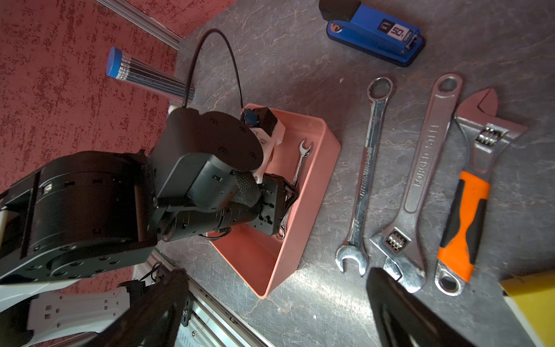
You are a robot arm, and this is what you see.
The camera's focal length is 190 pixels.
Input: Tell me which of the spot at (240, 81) and the spot at (393, 165) is more distant from the lens.
Output: the spot at (240, 81)
Input: the spot at (79, 175) or the spot at (261, 41) nearer to camera
Output: the spot at (79, 175)
Input: The spot at (210, 310) — depth?
Output: about 43.8 cm
Input: Looking at this photo, what's the depth of the spot at (83, 232)?
Output: about 11.8 cm
